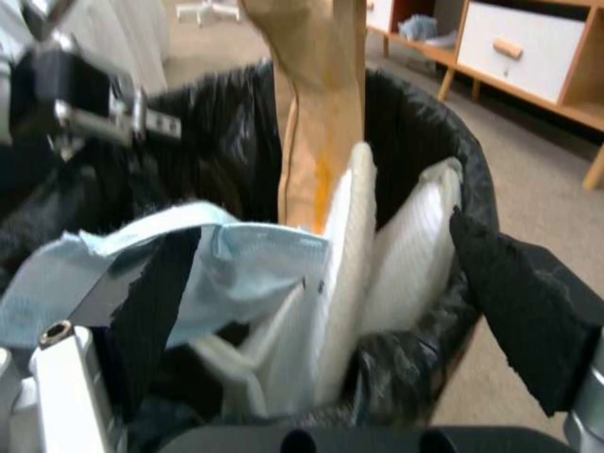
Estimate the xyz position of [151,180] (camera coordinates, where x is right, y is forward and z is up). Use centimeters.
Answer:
(-12.2, 24.8, 2.9)

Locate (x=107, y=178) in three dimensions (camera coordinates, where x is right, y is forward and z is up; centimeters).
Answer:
(-14.0, 21.8, 2.6)

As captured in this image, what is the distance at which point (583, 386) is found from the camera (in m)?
0.07

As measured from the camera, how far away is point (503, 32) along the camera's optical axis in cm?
115.6

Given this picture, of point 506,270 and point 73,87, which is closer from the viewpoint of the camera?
point 506,270

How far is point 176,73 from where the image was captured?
5.608ft

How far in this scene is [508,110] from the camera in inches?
55.79

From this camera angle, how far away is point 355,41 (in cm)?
19.0

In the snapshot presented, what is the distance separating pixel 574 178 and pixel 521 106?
1.703ft

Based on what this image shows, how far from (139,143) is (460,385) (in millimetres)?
553

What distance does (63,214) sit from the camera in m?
0.19

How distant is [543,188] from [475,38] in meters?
0.58

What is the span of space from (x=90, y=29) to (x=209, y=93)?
428 mm

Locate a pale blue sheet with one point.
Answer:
(252,264)

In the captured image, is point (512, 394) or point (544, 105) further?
point (544, 105)

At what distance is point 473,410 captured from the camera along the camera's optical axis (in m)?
0.50

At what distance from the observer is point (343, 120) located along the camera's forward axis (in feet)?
0.65

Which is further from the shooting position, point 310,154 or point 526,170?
point 526,170
